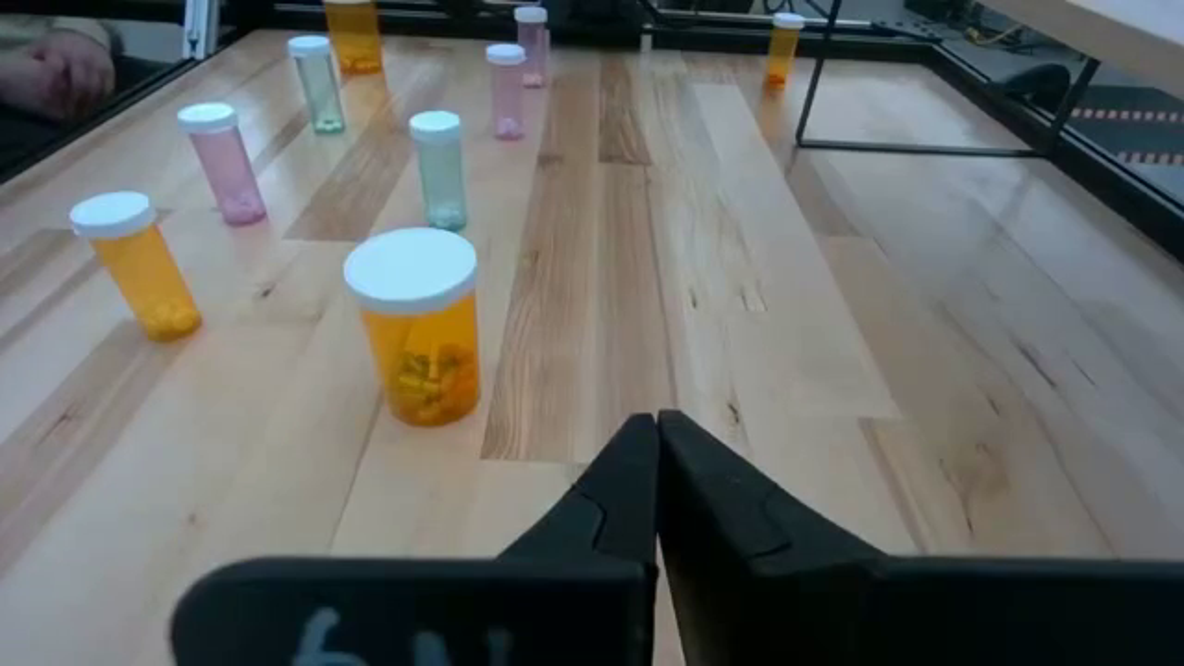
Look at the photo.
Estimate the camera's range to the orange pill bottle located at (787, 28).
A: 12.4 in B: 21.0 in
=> B
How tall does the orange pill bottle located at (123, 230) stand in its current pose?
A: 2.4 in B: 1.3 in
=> A
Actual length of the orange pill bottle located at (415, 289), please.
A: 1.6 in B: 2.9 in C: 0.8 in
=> B
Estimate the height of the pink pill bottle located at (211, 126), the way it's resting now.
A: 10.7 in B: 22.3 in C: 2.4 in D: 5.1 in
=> C
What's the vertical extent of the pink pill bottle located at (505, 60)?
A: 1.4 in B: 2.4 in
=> B
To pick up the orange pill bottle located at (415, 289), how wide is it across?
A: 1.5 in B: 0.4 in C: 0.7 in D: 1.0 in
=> A
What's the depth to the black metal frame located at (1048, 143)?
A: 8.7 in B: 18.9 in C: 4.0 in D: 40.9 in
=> B
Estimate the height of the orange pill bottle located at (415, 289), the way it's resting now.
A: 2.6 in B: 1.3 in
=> A
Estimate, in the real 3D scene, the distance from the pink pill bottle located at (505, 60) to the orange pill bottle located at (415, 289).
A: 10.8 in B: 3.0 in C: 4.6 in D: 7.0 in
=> A
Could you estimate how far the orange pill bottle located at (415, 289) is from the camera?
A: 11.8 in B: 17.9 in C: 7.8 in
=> C
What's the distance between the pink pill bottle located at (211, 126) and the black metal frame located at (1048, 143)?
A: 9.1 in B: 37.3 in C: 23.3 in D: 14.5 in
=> C
